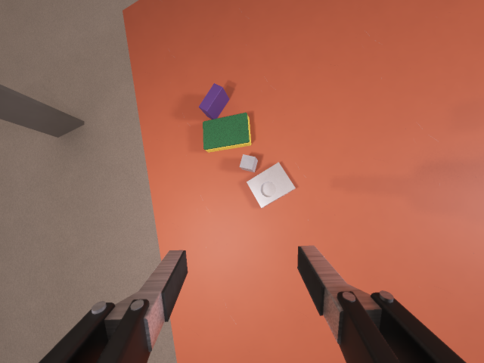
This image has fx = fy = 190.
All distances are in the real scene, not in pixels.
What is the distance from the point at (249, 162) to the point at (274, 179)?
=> About 6.3 centimeters
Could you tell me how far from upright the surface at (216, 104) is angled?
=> About 1°
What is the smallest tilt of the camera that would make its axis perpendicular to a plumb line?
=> About 72°
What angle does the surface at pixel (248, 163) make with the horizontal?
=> About 2°
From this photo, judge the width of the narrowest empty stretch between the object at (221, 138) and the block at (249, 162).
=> About 2.7 centimeters
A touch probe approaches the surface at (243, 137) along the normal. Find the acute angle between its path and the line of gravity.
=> About 1°
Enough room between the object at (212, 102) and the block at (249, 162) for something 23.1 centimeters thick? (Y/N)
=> N
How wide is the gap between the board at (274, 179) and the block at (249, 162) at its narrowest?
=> About 1.2 centimeters
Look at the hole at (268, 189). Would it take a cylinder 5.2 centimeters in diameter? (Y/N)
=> N
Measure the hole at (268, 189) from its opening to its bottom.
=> About 0.8 centimeters
